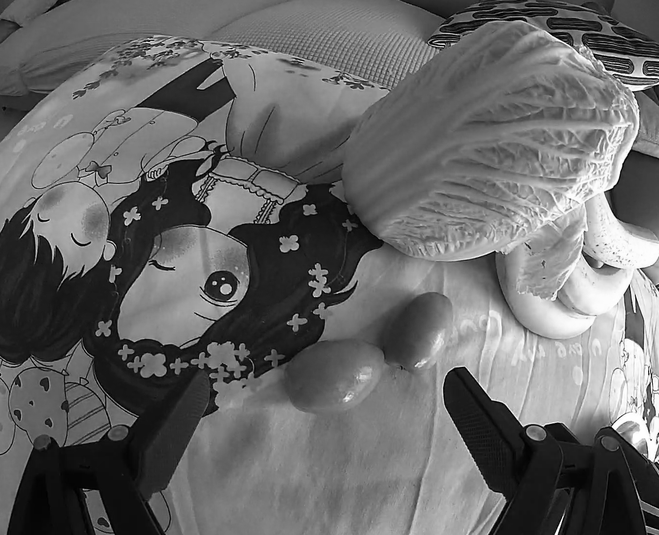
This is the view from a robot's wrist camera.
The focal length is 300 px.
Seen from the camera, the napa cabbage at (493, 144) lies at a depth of 9.6 centimeters.
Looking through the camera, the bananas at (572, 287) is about 16.4 centimeters away.
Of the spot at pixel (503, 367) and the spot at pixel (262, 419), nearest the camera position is the spot at pixel (262, 419).
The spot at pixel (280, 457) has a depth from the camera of 14.2 centimeters.
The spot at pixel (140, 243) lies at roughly 17.1 centimeters from the camera.
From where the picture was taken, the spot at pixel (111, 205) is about 17.2 centimeters away.
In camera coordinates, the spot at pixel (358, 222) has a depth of 21.3 centimeters.
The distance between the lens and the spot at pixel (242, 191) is 19.8 centimeters.
